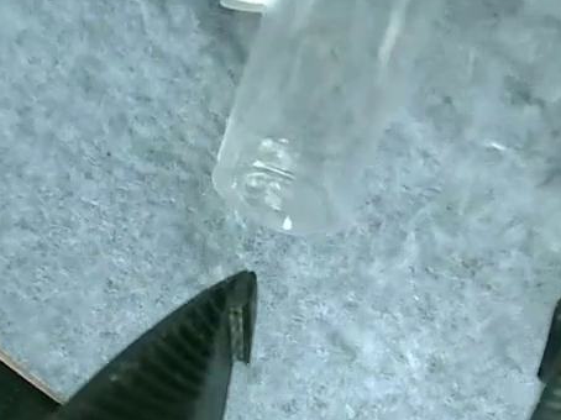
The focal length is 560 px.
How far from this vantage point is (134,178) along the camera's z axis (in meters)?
0.188

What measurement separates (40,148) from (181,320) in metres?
0.105

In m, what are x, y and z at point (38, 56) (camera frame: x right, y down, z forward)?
(-0.075, -0.048, 0.175)

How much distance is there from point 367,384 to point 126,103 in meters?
0.133

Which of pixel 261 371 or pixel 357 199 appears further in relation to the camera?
pixel 261 371

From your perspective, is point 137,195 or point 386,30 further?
point 137,195

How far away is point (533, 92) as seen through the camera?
171 mm

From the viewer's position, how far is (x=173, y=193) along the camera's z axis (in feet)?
0.620

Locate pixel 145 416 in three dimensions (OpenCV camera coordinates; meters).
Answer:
(-0.021, 0.033, 0.091)

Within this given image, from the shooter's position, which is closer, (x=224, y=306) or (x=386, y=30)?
(x=224, y=306)

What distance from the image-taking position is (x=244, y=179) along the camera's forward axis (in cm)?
18.6

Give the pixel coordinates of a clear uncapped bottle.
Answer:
(318, 73)

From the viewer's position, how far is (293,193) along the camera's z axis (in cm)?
18.6

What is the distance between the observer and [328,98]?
0.175 meters

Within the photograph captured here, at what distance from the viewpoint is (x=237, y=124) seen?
0.179 meters

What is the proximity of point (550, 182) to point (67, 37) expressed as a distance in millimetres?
160

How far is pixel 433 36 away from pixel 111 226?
0.404 feet

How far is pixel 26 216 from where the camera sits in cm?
19.5
